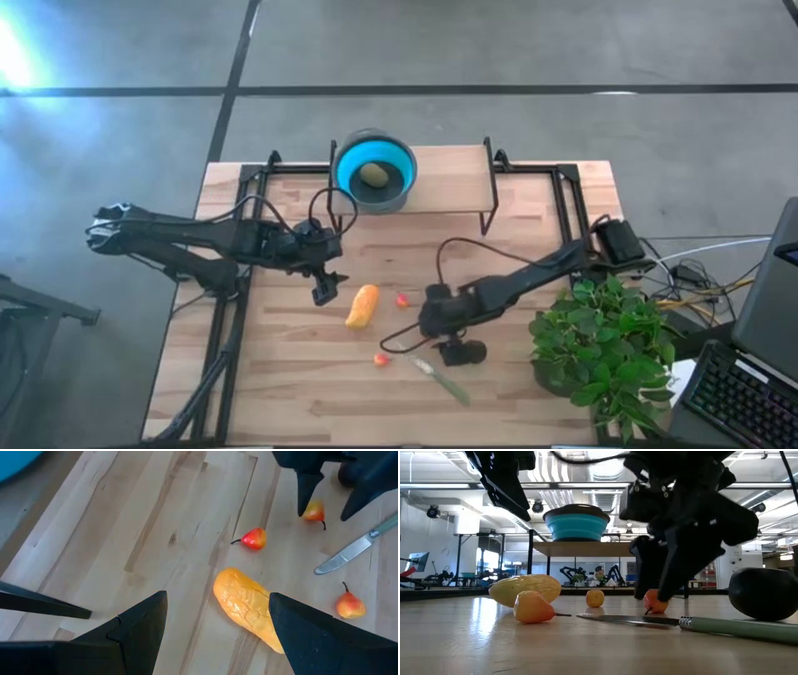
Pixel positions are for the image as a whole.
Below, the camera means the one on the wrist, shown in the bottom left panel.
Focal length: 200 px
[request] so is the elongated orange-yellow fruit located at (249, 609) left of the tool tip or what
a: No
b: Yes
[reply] a
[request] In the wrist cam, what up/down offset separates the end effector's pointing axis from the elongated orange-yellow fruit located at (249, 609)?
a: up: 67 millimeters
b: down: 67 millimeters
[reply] b
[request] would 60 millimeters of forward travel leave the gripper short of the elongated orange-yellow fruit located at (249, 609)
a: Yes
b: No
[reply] a
